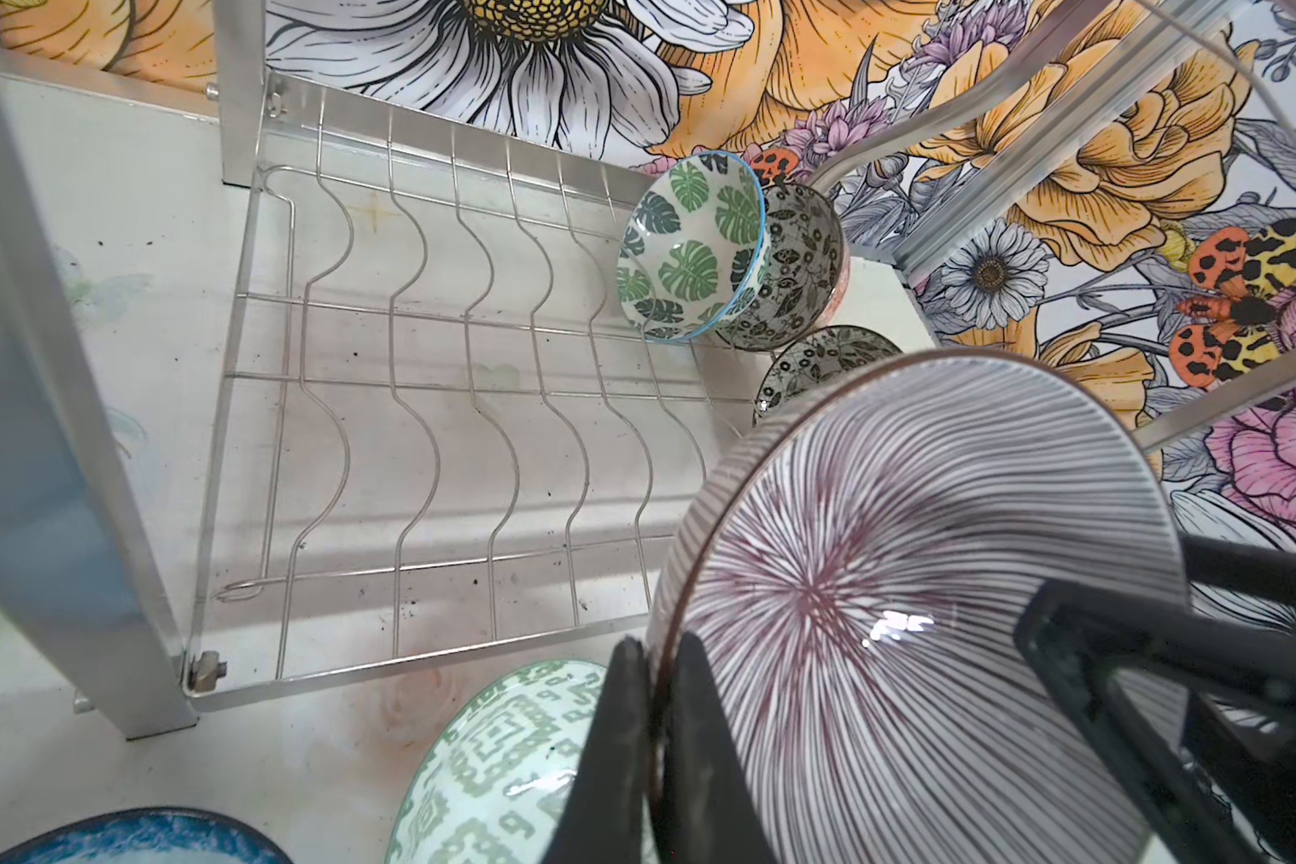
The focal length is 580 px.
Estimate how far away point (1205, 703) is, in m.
0.134
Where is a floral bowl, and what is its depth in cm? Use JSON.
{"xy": [693, 240], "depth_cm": 42.5}
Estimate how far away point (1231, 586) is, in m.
0.129
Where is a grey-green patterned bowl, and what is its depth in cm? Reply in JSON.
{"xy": [791, 296], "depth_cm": 41.0}
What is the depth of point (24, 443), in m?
0.068
